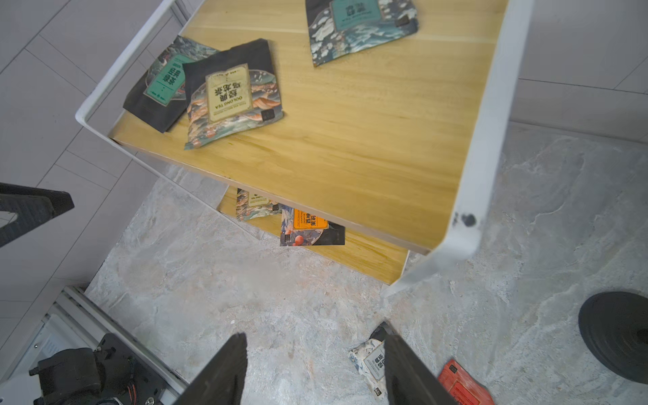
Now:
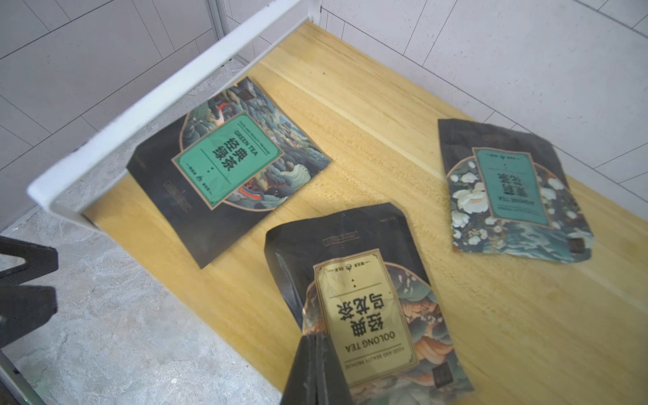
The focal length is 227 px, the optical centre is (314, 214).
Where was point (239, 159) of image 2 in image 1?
[176, 76]
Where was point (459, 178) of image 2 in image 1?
[316, 24]
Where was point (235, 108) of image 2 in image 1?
[172, 54]
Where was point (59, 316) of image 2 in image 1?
[150, 296]
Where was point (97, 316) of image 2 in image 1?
[172, 290]
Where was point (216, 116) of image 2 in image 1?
[162, 62]
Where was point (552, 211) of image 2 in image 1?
[387, 10]
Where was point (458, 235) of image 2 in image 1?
[315, 56]
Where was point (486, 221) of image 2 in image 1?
[331, 37]
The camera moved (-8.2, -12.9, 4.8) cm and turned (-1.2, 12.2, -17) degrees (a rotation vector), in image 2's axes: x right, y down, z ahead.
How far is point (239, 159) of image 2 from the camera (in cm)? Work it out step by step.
Same point in image 1: (176, 76)
Lens distortion: small, but non-square pixels can throw off triangulation
Depth ≈ 12.9 cm
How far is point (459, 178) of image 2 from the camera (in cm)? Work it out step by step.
Same point in image 1: (316, 24)
Lens distortion: small, but non-square pixels can throw off triangulation
Depth ≈ 13.8 cm
